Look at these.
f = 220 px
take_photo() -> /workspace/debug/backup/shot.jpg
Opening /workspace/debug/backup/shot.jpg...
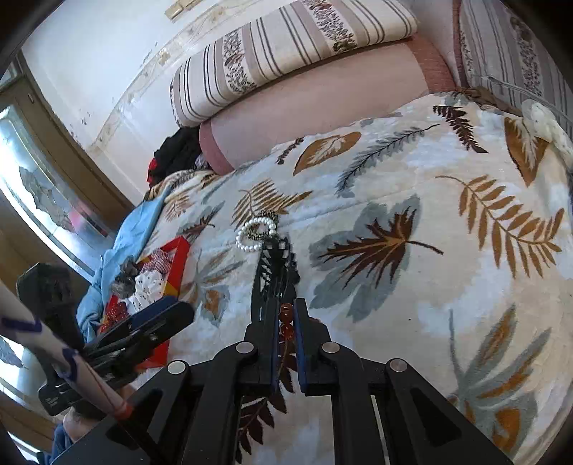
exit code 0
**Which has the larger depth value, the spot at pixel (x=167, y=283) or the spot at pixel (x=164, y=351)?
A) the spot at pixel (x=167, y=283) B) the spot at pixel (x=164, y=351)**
A

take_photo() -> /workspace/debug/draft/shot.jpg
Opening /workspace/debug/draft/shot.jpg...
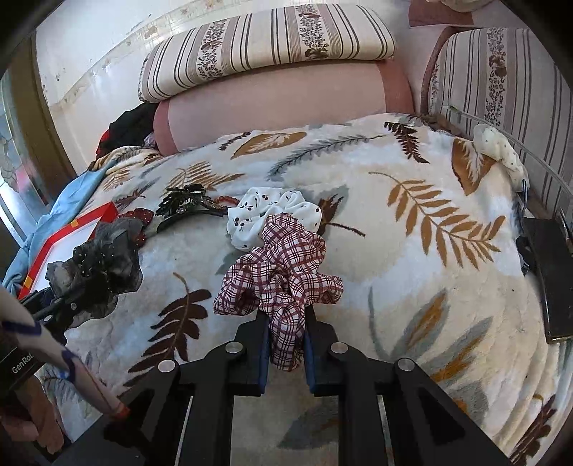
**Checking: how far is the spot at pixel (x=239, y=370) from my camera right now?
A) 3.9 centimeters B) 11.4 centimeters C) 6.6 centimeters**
C

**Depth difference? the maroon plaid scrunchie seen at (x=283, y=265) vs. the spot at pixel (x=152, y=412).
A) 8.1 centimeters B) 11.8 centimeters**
A

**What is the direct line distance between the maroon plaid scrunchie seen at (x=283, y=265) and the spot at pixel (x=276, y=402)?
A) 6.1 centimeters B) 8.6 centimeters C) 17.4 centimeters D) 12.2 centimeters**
B

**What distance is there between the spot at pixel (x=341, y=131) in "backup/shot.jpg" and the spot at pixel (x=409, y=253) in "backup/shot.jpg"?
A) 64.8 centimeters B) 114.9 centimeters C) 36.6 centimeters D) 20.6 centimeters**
C

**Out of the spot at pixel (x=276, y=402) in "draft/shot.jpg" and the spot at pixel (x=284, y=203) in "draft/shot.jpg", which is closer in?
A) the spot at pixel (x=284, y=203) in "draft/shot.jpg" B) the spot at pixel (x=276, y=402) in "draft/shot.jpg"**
B

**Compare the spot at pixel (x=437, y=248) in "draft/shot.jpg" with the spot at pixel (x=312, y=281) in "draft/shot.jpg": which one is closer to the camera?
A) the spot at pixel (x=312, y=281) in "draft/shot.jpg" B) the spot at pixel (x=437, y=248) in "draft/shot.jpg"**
A

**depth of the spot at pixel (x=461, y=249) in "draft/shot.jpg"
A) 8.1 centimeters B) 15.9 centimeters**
B

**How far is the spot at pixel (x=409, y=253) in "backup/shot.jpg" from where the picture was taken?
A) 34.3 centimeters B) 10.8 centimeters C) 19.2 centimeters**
C

